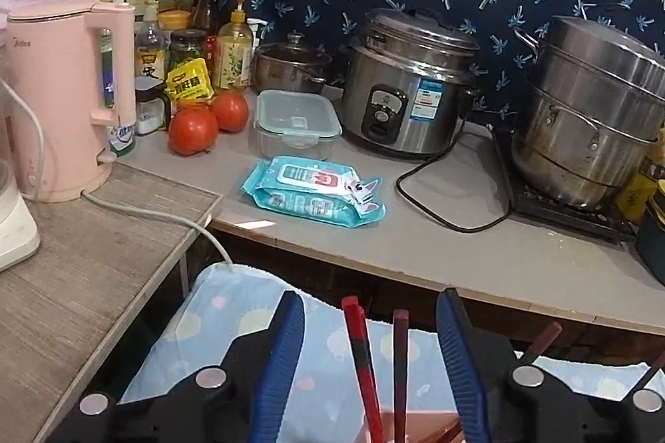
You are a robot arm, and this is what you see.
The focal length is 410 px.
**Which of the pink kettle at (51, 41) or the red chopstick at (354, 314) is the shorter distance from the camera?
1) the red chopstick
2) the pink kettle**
1)

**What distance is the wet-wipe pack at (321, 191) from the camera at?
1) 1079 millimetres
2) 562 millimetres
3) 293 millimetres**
2)

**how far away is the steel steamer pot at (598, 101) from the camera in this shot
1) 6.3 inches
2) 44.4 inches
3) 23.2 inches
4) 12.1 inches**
3)

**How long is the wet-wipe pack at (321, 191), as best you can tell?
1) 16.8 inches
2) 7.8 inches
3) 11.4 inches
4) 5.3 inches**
2)

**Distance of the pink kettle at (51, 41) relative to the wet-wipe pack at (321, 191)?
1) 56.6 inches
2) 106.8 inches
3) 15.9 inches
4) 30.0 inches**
3)

